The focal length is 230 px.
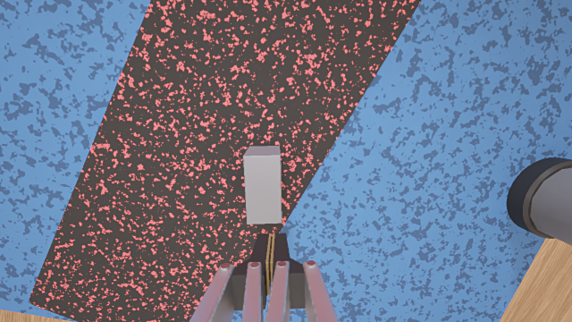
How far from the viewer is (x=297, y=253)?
0.270 meters

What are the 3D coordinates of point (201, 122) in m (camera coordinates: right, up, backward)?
(-0.084, 0.038, -0.231)

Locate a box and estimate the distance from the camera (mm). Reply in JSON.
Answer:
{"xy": [263, 184], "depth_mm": 195}

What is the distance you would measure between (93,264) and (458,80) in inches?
17.13

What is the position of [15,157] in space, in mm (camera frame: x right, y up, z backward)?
(-267, 3, -230)

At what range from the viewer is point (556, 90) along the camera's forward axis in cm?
24.2

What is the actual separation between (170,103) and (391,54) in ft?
0.723

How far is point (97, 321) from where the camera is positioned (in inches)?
10.84

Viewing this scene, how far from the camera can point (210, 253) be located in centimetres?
26.3

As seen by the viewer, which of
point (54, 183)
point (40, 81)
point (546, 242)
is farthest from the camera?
point (546, 242)

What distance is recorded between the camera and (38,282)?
260mm

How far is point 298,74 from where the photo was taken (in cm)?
22.5

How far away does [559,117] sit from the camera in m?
0.249

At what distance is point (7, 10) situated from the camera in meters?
0.202

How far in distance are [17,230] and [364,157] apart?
37.6 cm

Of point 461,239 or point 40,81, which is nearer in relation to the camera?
point 40,81

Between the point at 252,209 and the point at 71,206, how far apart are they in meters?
0.200
